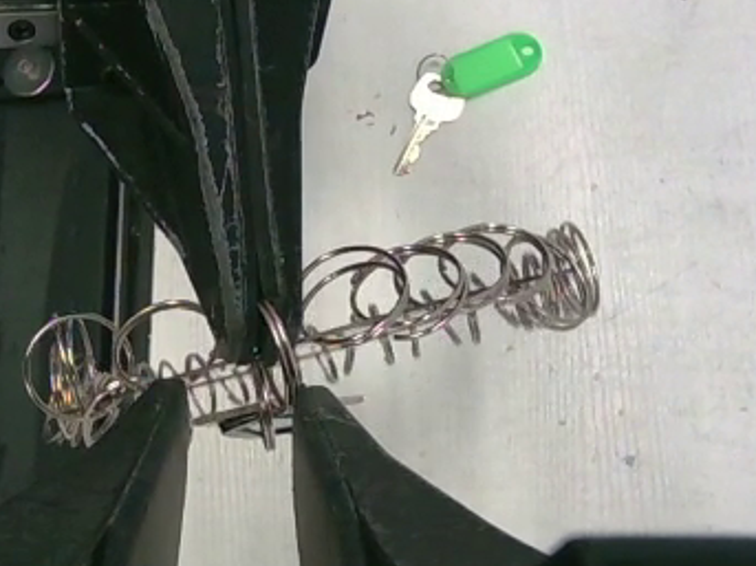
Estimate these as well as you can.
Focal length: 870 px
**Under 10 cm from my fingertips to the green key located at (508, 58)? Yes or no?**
no

